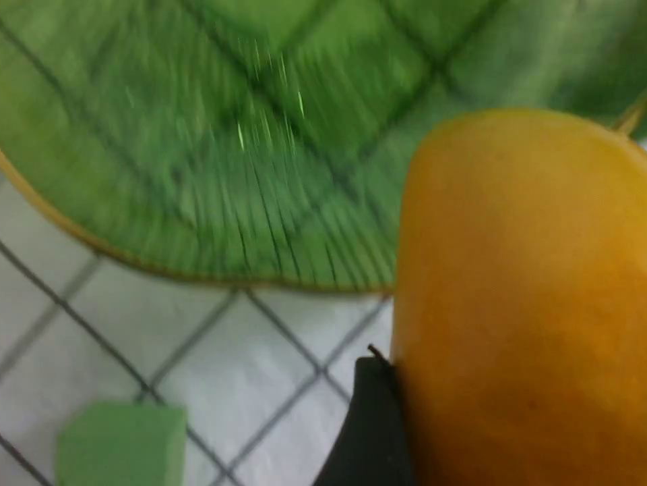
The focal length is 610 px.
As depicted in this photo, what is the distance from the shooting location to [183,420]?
0.205 metres

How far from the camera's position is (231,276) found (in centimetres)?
21.5

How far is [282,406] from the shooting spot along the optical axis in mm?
217

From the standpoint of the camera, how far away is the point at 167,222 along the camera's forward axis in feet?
0.705

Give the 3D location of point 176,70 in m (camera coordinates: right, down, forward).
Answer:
(-0.051, -0.060, 0.213)

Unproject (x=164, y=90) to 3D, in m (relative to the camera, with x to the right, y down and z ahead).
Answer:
(-0.056, -0.054, 0.214)

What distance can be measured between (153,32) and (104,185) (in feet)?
0.182

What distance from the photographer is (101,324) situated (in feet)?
0.677

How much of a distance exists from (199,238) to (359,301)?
0.061 meters

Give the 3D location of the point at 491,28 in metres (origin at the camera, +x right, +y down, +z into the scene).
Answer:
(0.056, -0.071, 0.205)

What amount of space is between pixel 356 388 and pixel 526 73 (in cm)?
14.4

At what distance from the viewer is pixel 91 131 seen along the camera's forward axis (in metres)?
0.215

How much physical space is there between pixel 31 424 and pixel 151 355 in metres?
0.048

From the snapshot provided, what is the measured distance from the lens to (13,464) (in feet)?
0.689

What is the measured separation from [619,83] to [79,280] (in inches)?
7.46

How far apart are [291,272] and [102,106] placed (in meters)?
0.088

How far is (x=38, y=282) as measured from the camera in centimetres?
20.4

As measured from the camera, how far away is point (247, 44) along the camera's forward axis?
0.210 m
